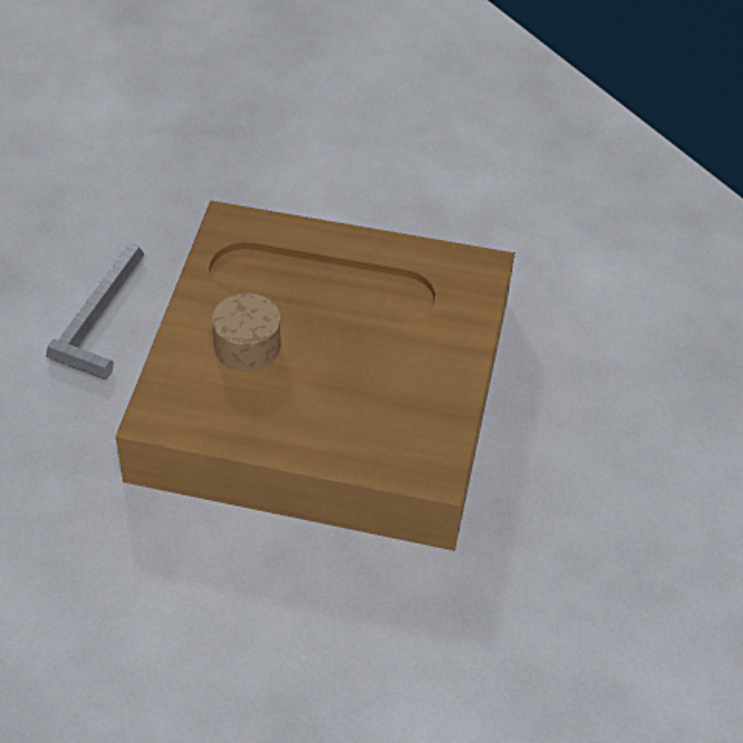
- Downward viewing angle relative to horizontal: 51°
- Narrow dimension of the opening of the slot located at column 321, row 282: 1 inch
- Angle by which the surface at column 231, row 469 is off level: 90°
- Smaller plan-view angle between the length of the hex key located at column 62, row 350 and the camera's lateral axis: 67°
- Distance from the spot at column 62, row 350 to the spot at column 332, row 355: 4 inches
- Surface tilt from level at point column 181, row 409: 0°
